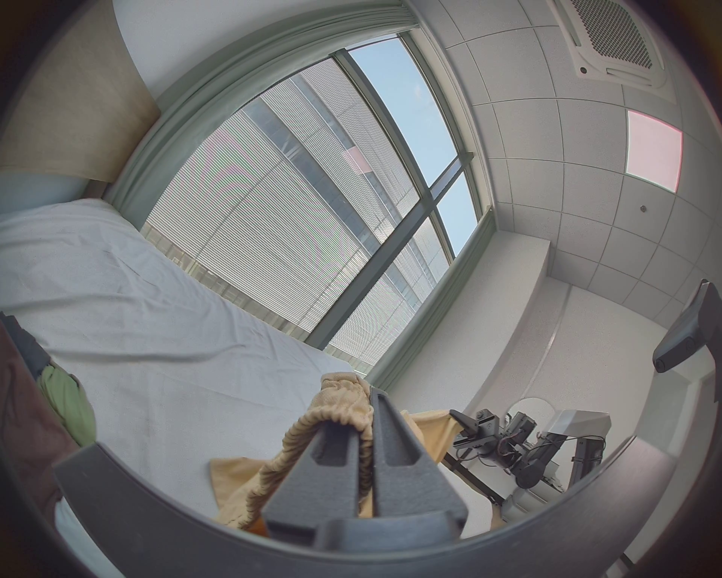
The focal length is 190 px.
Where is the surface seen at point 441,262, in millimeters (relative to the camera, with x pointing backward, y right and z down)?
(-2139, 939, -310)

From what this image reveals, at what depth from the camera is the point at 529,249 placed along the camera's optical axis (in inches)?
79.41

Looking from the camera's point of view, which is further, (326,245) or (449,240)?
(449,240)

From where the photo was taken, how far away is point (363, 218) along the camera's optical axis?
4.806 ft

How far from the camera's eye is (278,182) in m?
1.025

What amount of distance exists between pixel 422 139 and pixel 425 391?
2.523 meters

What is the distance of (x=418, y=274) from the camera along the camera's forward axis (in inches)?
76.40

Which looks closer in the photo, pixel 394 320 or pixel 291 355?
pixel 291 355

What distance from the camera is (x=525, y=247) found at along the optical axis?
2063mm

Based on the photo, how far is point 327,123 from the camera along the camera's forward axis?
1054 mm

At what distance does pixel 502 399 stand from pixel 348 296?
2.318 meters

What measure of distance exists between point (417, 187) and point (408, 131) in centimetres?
52.7

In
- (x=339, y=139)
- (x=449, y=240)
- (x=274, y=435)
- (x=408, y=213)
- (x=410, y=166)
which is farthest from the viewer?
(x=449, y=240)

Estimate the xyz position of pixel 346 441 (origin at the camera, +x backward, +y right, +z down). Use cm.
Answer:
(-5.5, -0.5, 5.1)

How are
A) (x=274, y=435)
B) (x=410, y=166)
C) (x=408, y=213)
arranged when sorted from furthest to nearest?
(x=408, y=213), (x=410, y=166), (x=274, y=435)

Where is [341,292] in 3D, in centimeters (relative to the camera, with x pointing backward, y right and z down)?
(-157.2, -15.1, 2.0)

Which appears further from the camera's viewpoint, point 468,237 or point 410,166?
point 468,237

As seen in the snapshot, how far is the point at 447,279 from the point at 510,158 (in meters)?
1.528

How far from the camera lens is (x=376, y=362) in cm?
194.5

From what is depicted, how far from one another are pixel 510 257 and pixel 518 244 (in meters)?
0.276

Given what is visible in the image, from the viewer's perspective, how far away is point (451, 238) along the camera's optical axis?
6.965 feet

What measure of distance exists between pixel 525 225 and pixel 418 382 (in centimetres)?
240.6

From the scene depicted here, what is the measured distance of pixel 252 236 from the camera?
104.1cm
